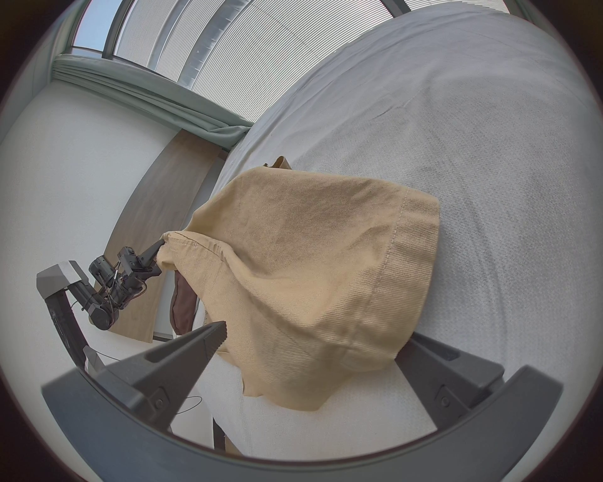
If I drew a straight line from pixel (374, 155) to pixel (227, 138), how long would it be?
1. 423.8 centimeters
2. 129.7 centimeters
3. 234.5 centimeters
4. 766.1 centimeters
2. 129.7 centimeters

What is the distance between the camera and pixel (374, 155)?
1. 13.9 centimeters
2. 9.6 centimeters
1. 13.9 centimeters

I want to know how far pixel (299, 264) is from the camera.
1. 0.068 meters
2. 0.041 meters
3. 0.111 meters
3. 0.111 meters

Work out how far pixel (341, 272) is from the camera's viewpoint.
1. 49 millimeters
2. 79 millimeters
2. 79 millimeters

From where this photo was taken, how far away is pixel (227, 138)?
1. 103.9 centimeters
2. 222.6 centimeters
1. 103.9 centimeters

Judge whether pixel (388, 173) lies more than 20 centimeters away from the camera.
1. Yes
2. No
2. No

